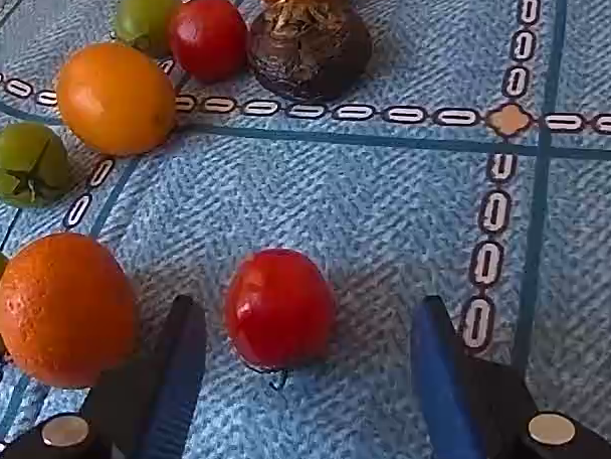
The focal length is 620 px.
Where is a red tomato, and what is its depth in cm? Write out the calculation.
Position in the image: (278, 297)
Endpoints: (279, 249), (279, 367)
Span in pixels = 367 − 249 = 118 px
Actual span ≈ 2.7 cm
Distance = focal length × actual span ÷ span in pixels = 620 × 2.7 ÷ 118 = 14.2 cm
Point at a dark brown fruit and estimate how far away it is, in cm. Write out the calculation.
Position in the image: (307, 46)
Endpoints: (248, 50), (371, 50)
Span in pixels = 371 − 248 = 123 px
Actual span ≈ 3.9 cm
Distance = focal length × actual span ÷ span in pixels = 620 × 3.9 ÷ 123 = 19.7 cm
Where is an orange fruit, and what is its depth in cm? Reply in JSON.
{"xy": [66, 306], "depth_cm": 13.3}
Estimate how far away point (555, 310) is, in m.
0.134
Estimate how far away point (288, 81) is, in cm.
19.0
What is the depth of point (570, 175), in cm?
15.6
